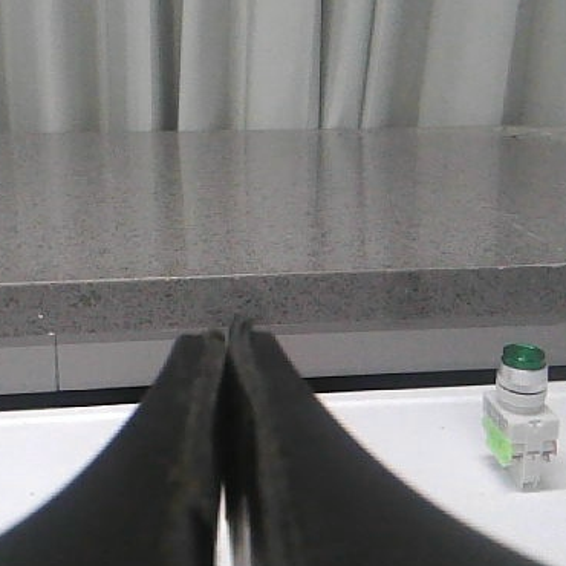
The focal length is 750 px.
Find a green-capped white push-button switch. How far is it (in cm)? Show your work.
Position in the image: (520, 416)
Endpoints: (505, 346), (534, 489)
Apparent size = √((534 − 505)² + (489 − 346)²) = 146 px
True size ≈ 8.5 cm
Distance = focal length × true size ÷ apparent size = 750 × 8.5 ÷ 146 = 43.7 cm
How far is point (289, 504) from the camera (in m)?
0.070
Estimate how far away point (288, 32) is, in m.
1.102
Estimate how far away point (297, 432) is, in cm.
8.6
